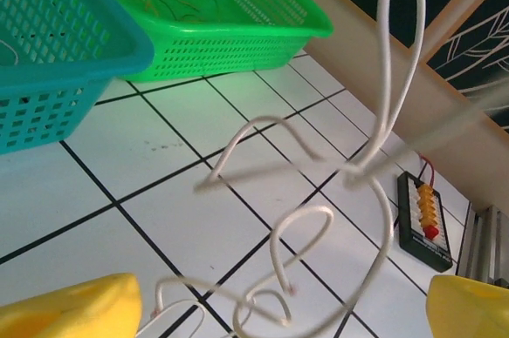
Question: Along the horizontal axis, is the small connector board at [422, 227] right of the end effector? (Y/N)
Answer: Y.

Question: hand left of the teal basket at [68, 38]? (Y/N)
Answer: N.

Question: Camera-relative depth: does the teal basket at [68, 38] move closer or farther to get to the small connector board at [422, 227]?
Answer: Farther.

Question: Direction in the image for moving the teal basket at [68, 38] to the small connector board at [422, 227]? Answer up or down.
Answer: Down.

